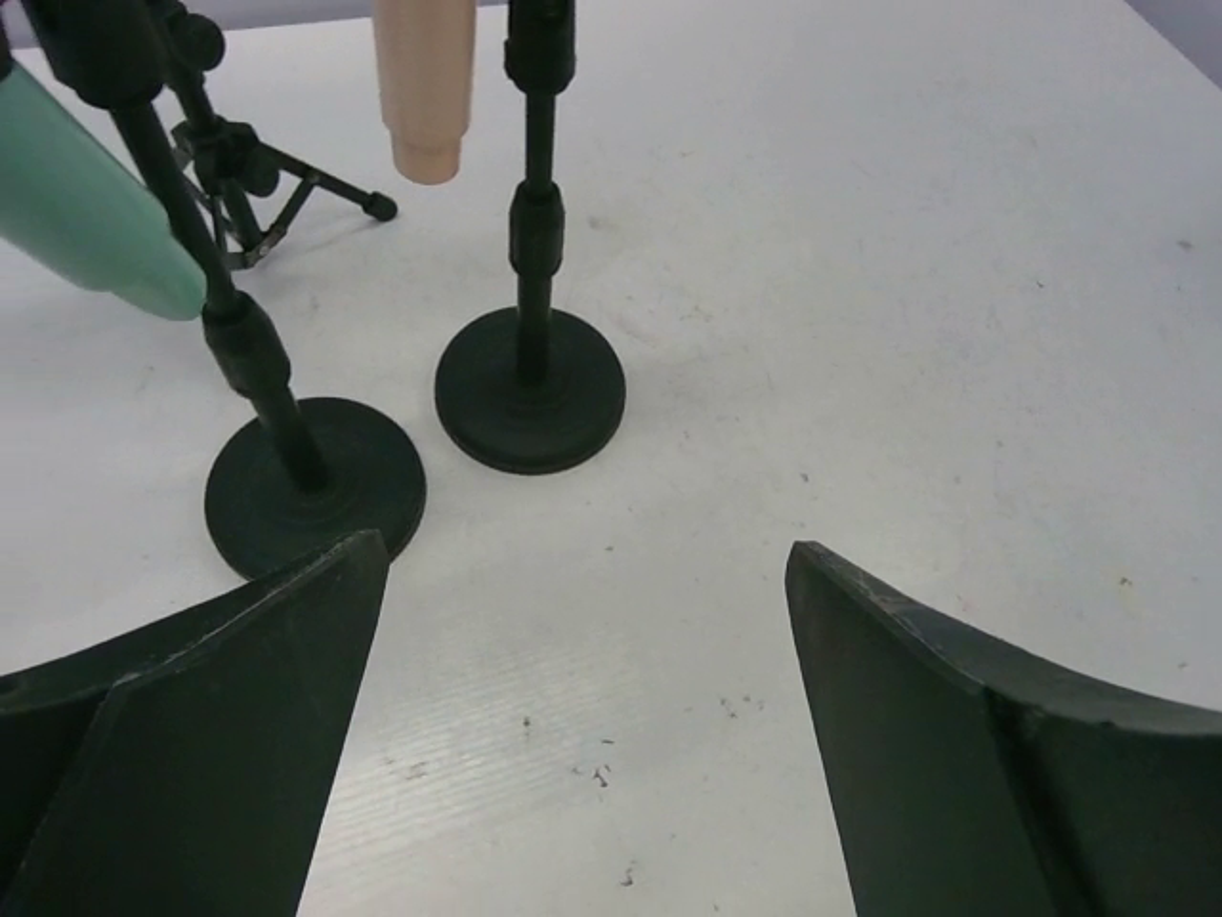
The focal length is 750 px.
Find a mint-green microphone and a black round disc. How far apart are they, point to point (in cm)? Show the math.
Mint-green microphone: at (79, 211), depth ≈ 17.5 cm
Black round disc: at (264, 524), depth ≈ 36.8 cm
Offset in the image plane ≈ 9.9 cm
Depth offset = 36.8 - 17.5 = 19.3 cm
Straight-line distance = √(offset in the image plane² + depth offset²) = √(9.9² + 19.3²) = 21.7 cm
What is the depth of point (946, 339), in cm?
49.4
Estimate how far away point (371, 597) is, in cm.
14.4
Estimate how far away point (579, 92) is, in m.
0.575
